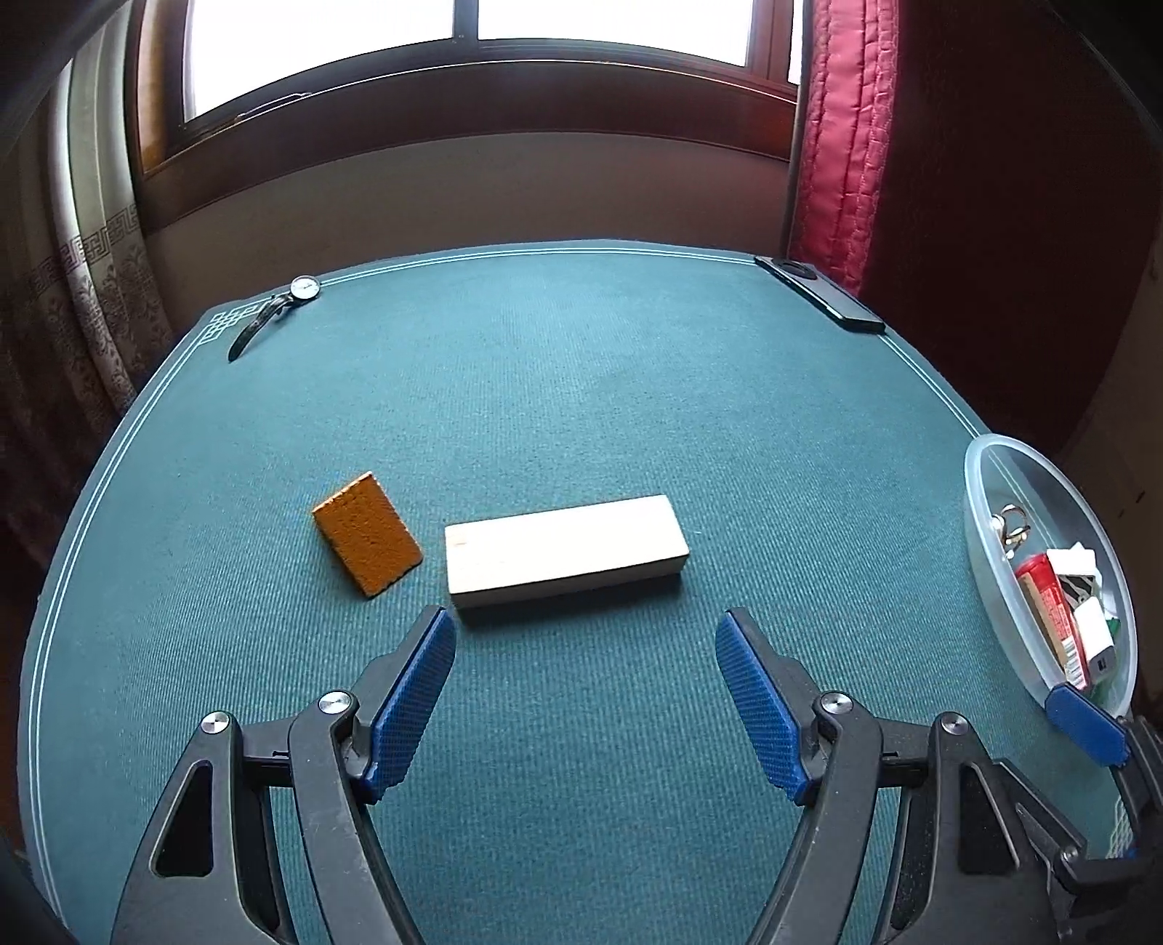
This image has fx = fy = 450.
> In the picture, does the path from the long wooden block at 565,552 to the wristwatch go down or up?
up
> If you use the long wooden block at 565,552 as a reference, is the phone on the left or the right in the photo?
right
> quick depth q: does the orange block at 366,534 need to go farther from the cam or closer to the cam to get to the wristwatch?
farther
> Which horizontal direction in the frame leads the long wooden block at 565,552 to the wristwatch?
left
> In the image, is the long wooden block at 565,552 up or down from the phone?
down
